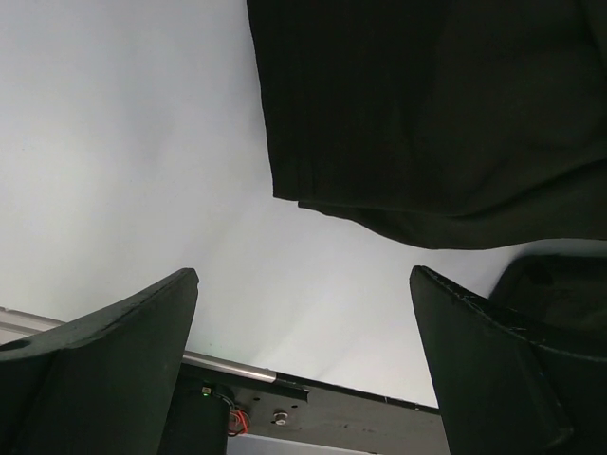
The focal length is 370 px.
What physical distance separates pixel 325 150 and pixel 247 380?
0.248 m

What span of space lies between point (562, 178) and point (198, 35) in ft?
0.590

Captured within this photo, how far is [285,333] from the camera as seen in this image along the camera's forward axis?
0.288m

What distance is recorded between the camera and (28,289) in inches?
9.28

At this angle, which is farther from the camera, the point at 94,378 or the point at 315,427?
the point at 315,427

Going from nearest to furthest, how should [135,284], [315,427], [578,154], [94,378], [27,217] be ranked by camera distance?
[94,378]
[578,154]
[27,217]
[135,284]
[315,427]

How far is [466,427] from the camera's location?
10.0cm

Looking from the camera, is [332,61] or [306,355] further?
[306,355]

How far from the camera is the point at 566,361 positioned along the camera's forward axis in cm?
6.1

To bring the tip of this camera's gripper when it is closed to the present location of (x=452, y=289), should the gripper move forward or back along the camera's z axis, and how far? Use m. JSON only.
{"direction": "back", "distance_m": 0.036}

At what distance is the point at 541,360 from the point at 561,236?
17.1cm

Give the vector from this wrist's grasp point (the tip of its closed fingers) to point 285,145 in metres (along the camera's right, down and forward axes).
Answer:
(-0.007, -0.053, 0.004)

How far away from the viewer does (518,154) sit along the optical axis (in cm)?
16.4

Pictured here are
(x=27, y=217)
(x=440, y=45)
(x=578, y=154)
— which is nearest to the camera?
(x=440, y=45)

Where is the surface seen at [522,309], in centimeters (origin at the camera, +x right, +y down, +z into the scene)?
(16.6, 6.1, 28.3)

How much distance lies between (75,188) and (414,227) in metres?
0.173

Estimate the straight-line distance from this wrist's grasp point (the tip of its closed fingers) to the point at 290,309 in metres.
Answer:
0.126

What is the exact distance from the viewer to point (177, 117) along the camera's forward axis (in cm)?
16.7

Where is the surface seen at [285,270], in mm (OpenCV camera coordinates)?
(-14, 26, 240)

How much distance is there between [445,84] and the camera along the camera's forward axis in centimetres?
15.0

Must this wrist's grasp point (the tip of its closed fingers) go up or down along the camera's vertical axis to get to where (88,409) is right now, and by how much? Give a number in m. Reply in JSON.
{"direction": "down", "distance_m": 0.019}

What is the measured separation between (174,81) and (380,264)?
0.161m

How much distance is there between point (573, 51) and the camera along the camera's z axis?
5.96 inches

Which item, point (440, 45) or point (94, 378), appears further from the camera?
point (440, 45)

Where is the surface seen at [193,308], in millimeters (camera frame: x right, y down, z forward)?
(-44, 30, 144)

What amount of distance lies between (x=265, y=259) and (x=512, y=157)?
14.5 cm

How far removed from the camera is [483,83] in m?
0.150
